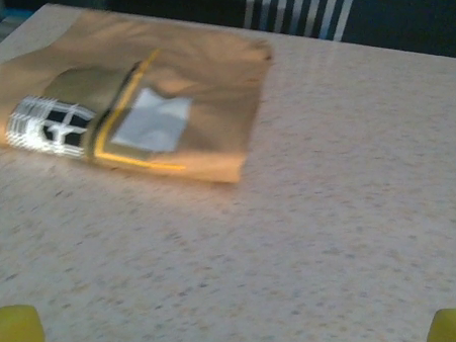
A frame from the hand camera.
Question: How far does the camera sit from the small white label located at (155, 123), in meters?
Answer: 0.280 m.

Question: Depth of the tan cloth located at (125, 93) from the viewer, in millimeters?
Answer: 294 mm.

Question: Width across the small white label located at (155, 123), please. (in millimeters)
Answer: 42 mm.

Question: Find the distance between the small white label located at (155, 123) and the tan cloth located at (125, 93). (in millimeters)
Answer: 38 mm.

